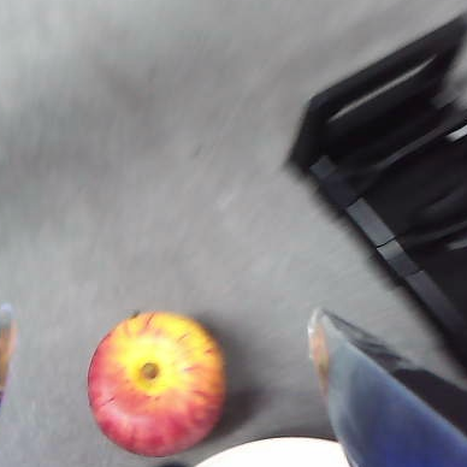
<question>Find the gripper displacement, left-right and up-down in the camera view, that aligns it with the apple.</question>
<answer>Left 4 mm; down 90 mm</answer>
<question>Would the hand remain short of the rack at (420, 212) following a 380 mm forward move along its axis? Return a boolean.</question>
<answer>False</answer>
<question>In gripper-forward terms, how far away is the apple from the tips?</question>
<answer>95 mm</answer>
<question>right shift needed to reach the rack? Return a boolean.</question>
<answer>True</answer>
